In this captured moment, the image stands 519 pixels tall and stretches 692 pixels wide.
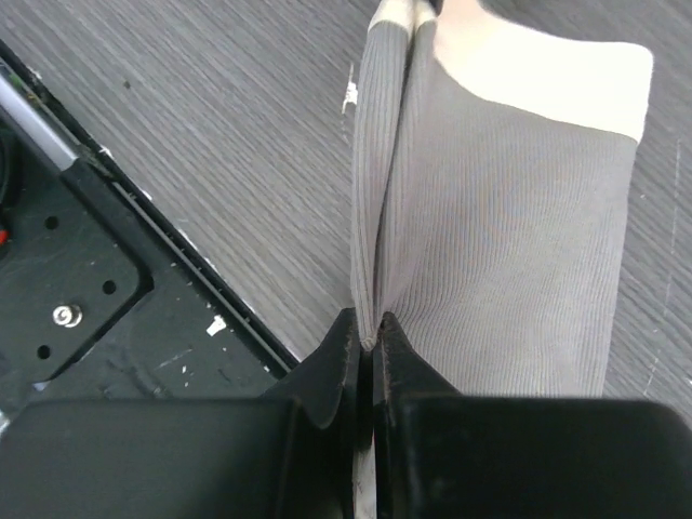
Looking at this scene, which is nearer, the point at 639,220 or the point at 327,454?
the point at 327,454

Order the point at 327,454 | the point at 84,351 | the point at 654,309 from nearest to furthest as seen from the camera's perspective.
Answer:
the point at 327,454 < the point at 654,309 < the point at 84,351

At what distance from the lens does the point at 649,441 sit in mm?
31

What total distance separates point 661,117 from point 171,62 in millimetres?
222

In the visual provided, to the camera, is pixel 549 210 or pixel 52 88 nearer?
pixel 549 210

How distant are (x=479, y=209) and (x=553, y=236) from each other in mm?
33

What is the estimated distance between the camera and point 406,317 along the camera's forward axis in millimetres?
189

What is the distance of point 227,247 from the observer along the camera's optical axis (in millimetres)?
213

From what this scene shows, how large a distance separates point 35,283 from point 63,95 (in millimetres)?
91

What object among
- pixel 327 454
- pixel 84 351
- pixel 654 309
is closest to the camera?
pixel 327 454

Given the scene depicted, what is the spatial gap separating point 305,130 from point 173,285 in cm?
9.2

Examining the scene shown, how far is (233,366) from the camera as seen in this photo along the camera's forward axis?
20.8cm

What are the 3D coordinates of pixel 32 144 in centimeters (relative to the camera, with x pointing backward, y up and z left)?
(-22.7, 5.4, 14.6)

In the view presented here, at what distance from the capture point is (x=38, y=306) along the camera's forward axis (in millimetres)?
213

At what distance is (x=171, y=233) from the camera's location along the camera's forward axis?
219 mm

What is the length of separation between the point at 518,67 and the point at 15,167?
8.89 inches

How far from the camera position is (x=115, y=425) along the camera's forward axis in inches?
1.35

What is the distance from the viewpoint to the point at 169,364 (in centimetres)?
21.1

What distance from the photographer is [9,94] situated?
23.2 centimetres

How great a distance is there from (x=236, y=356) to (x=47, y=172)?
0.120 meters

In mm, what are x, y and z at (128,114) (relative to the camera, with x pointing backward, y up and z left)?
(-225, 68, 102)

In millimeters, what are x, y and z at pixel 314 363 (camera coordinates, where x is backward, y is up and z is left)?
(-99, -22, 7)

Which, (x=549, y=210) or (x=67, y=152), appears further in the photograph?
(x=67, y=152)
